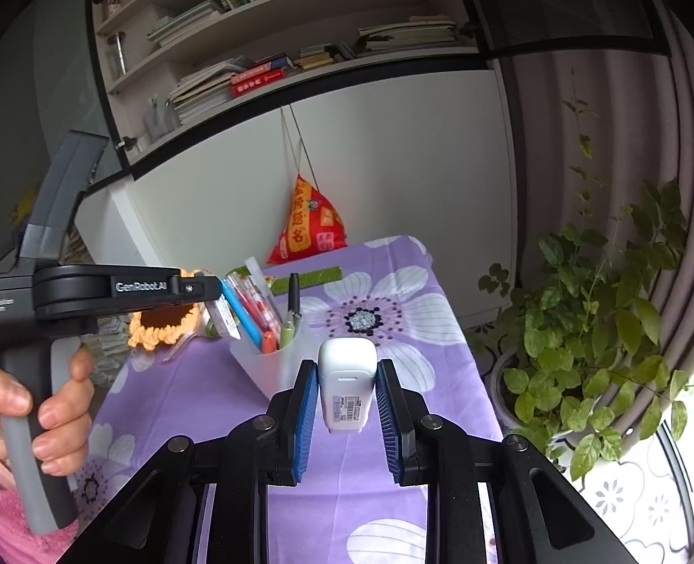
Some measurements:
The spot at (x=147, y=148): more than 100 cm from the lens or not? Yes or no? no
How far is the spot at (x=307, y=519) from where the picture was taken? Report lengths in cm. around 17.1 cm
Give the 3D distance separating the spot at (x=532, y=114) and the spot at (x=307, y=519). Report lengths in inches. around 35.5 in
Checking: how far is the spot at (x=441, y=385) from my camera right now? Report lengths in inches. around 9.9 in
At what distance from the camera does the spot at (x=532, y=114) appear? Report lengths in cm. around 54.2 cm
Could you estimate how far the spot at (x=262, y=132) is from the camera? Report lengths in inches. around 23.3 in
